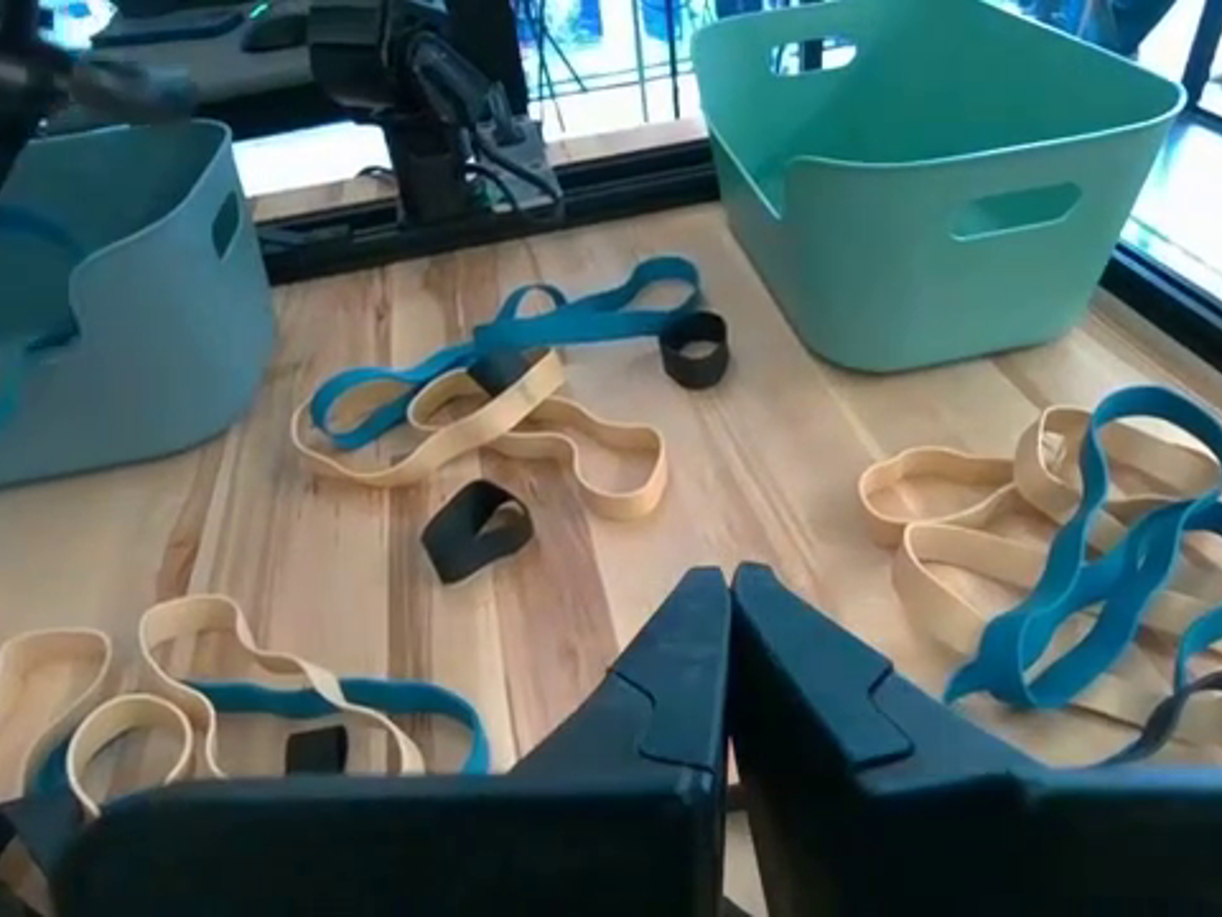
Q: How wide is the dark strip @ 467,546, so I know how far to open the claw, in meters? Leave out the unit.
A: 0.033
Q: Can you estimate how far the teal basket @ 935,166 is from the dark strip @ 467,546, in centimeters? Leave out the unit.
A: 24.6
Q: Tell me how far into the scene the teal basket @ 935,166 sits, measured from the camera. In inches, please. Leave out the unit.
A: 13.1
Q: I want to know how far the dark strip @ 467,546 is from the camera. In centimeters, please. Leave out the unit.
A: 34.2
